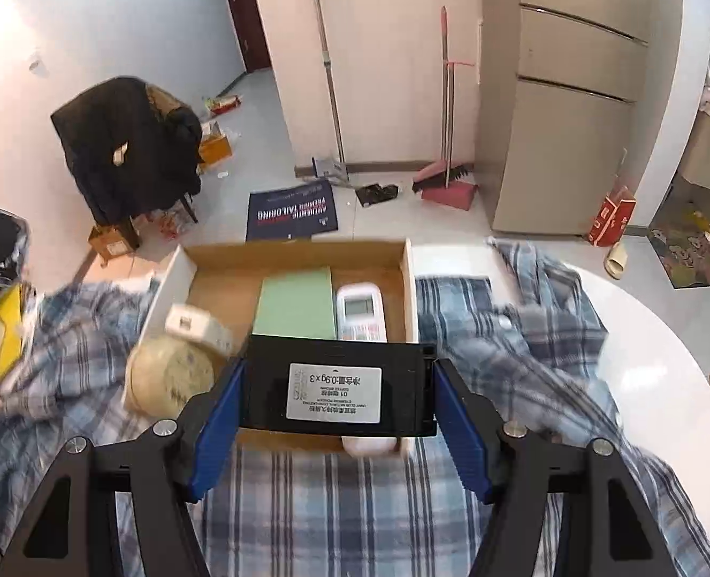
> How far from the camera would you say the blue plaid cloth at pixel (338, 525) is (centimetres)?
19.6 centimetres.
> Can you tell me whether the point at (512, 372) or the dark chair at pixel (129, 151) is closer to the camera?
The point at (512, 372).
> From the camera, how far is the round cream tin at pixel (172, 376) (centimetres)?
That's 20.8 centimetres.
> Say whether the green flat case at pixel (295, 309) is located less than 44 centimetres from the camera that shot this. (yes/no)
yes
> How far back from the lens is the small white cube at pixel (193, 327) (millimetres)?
It's about 231 millimetres away.
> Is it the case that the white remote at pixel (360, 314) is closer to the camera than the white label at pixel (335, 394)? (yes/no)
no
